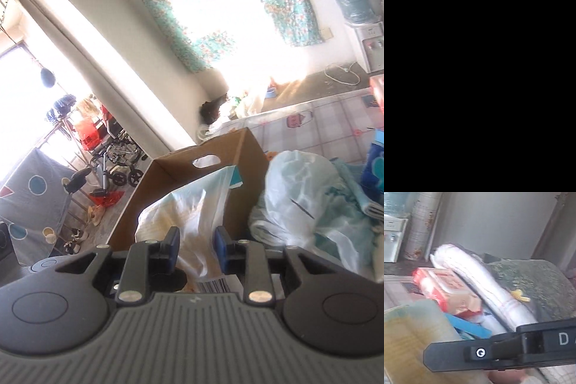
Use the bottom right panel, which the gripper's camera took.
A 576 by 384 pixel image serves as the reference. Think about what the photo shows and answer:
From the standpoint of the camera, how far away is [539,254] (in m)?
2.781

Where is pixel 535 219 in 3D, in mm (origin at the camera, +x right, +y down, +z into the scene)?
(594, -720, 2618)

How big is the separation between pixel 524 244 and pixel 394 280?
2242 mm

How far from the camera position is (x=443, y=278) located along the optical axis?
0.649 meters

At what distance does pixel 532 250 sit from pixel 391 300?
2446mm

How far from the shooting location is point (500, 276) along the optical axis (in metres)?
0.723

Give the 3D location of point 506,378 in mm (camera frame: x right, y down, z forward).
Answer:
(53, 163, 454)

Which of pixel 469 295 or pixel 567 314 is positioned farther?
pixel 567 314

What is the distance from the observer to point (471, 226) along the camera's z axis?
2280 mm

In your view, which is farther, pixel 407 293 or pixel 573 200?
pixel 573 200

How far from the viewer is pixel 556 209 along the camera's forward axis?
2.467m

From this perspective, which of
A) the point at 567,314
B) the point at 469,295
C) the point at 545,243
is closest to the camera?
the point at 469,295

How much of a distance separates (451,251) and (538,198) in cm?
204.7

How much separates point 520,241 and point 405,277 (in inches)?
84.76

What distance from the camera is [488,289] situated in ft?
2.161

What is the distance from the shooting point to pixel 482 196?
2.167 m

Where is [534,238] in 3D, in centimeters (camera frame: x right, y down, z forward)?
(60.8, -54.8, 276.2)

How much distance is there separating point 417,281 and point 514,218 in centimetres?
200.0

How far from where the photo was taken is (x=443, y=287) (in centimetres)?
60.2

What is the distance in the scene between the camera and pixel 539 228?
8.922 ft

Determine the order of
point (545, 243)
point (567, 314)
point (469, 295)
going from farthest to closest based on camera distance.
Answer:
point (545, 243) > point (567, 314) > point (469, 295)

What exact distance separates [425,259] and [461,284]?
148.5 cm
